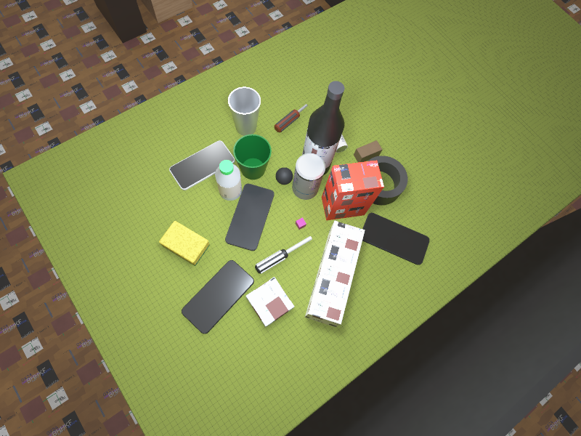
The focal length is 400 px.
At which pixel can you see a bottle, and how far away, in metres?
[326, 126], 0.818 metres

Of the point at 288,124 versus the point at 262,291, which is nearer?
the point at 262,291

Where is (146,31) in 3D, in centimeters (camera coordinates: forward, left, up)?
(210.0, 75.4, 97.4)

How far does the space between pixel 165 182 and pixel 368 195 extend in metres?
0.49

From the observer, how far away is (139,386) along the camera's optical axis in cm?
82.2

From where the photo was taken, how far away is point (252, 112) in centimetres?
93.3

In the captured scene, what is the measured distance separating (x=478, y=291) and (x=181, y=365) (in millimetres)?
1136

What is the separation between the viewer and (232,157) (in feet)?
3.30

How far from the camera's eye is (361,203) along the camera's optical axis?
89.7 cm

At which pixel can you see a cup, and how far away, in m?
(252,155), 1.005 m

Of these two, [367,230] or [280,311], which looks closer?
[280,311]

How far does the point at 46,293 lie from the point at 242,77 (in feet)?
4.01

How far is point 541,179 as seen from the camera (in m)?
1.06

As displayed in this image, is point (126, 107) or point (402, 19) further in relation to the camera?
point (126, 107)

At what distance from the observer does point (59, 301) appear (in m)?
1.62

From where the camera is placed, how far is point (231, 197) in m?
0.95

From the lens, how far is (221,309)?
34.54 inches

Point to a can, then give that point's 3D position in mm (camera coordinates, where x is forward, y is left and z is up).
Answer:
(308,176), at (876, -39, 91)

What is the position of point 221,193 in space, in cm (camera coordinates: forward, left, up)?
(95.3, 16.5, 5.8)

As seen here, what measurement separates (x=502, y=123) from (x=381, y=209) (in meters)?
0.45
